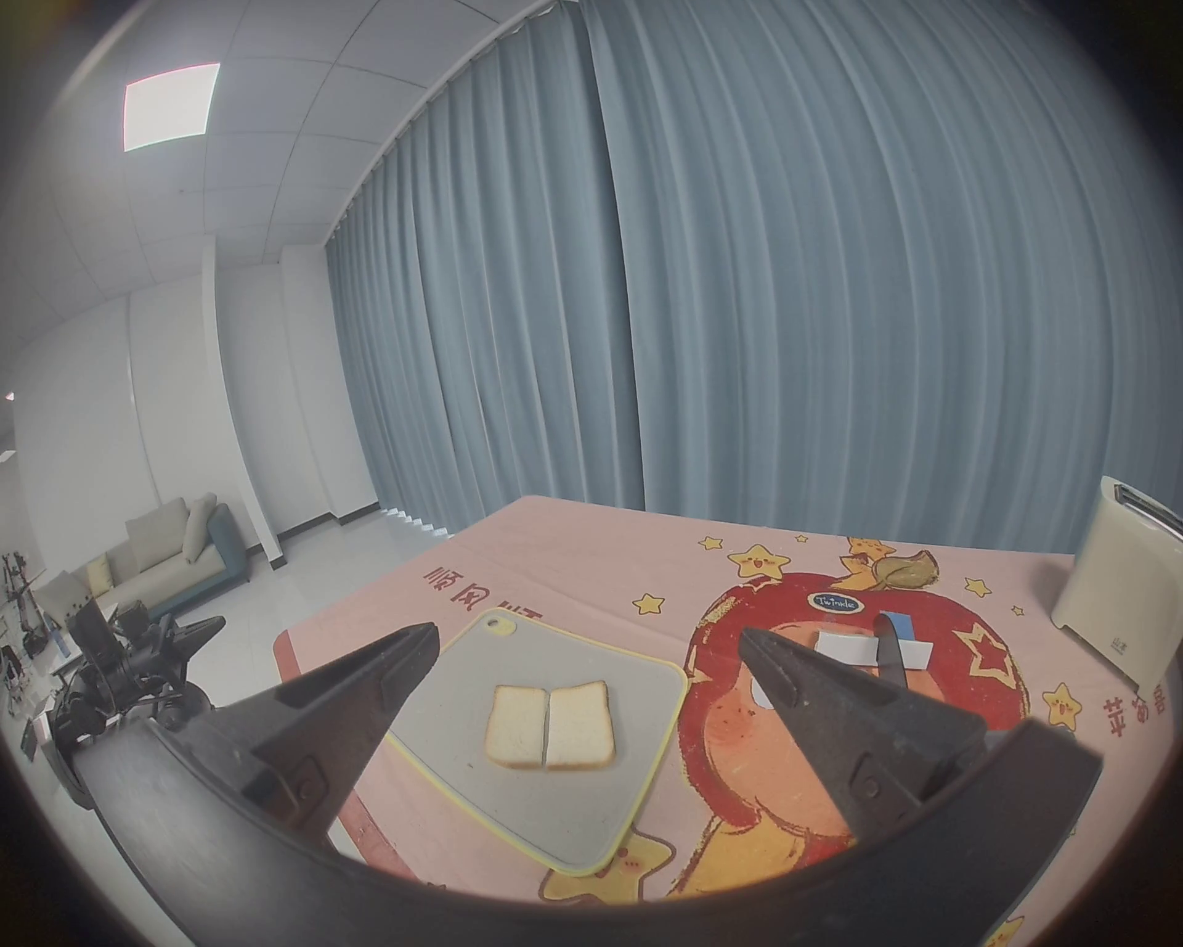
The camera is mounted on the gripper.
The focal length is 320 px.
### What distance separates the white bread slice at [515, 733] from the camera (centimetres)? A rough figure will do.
21cm from the camera.

